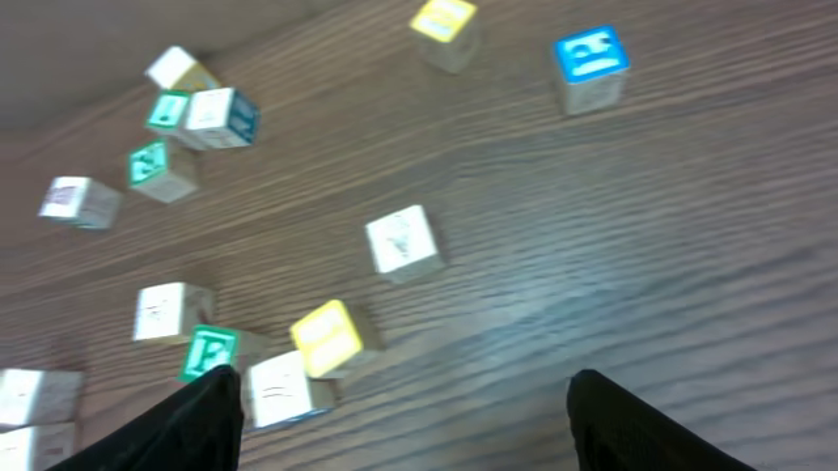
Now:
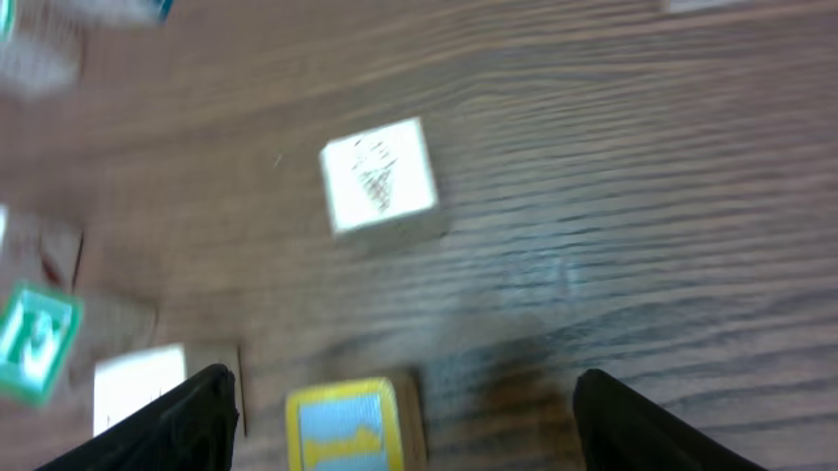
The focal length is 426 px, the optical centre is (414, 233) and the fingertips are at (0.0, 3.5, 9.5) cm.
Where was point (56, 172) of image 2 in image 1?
[193, 254]
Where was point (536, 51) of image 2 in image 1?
[491, 146]
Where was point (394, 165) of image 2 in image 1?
[409, 232]
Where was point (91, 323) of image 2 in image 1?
[241, 344]
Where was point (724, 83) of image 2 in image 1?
[606, 156]
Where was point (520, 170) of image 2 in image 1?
[488, 223]
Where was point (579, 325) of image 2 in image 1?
[533, 314]
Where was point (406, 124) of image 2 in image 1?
[414, 208]
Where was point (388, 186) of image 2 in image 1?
[407, 244]
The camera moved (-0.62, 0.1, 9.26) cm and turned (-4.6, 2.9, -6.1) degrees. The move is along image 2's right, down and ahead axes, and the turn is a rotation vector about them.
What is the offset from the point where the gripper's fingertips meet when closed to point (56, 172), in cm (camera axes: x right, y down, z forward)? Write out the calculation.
Same point in image 1: (193, 254)
Lens distortion: small
Without the rotation = (193, 254) rotated by (4.6, -2.9, 6.1) degrees = (165, 194)
Shift in x = 165 - 56 = 109 px
Pixels from centre = 165 - 414 = -249 px
Depth = (focal length * move right - pixels from centre * move ahead) / shift = (426 * (-0.62) - (-249) * 9.26) / 109 = (-264.12 - (-2305.74)) / 109 = 2041.62 / 109 = 18.7 cm
Right of the camera ~ -15.9 cm
Down from the camera ~ -2.7 cm
From the fingertips = (right, down, depth) - fingertips = (-15.9, -2.7, 18.7) - (0.0, 3.5, 9.5) = (-15.9, -6.2, 9.2) cm
Between the fingers? no
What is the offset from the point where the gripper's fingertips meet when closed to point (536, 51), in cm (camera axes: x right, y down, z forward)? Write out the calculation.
Same point in image 1: (491, 146)
Lens distortion: small
Without the rotation = (491, 146) rotated by (4.6, -2.9, 6.1) degrees = (481, 118)
Shift in y = 118 - 51 = 67 px
Pixels from centre = 118 - 233 = -115 px
Depth = (focal length * move down - pixels from centre * move ahead) / shift = (426 * 0.1 - (-115) * 9.26) / 67 = (42.6 - (-1064.9)) / 67 = 1107.5 / 67 = 16.5 cm
Right of the camera = (x - centre x) * depth / focal length = (536 - 414) * 16.5 / 426 = 4.7 cm
Down from the camera = (y - centre y) * depth / focal length = (51 - 233) * 16.5 / 426 = -7.0 cm
From the fingertips = (right, down, depth) - fingertips = (4.7, -7.0, 16.5) - (0.0, 3.5, 9.5) = (4.7, -10.5, 7.0) cm
Between the fingers? no
